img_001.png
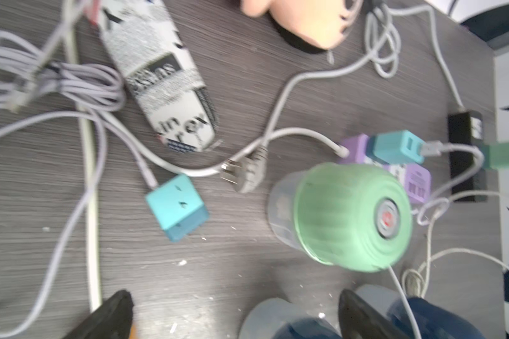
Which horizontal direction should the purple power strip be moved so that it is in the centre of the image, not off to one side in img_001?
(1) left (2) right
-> 1
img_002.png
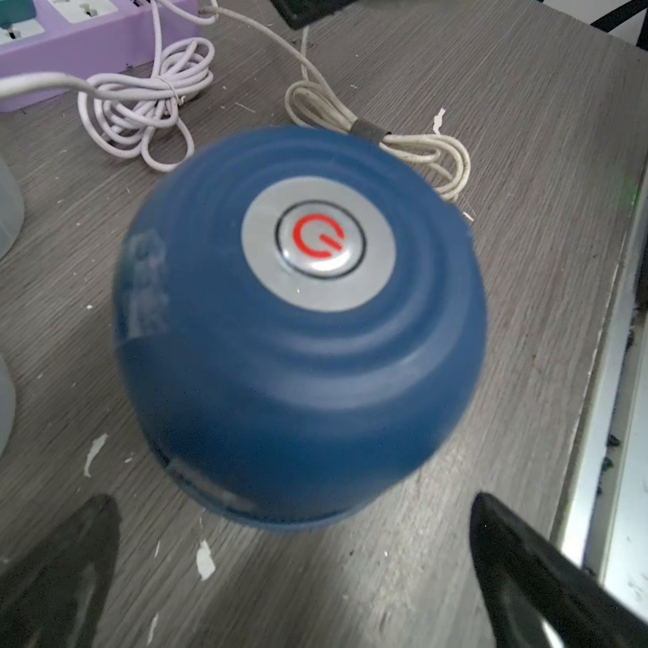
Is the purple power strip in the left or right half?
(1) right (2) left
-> 2
